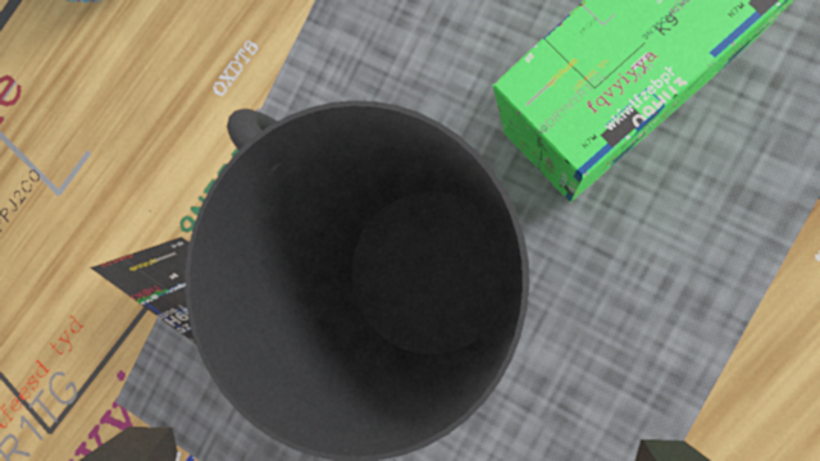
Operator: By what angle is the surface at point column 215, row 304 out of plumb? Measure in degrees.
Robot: 0 deg
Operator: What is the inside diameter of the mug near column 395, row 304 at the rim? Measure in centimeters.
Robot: 9.2cm
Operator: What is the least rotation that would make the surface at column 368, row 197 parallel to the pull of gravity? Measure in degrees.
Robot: 8 deg
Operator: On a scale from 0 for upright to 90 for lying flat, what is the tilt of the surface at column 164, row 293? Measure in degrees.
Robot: 20 deg
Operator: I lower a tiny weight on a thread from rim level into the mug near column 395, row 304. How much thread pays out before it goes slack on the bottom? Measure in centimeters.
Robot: 11.9cm
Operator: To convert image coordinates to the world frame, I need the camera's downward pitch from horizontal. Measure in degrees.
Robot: 77 deg
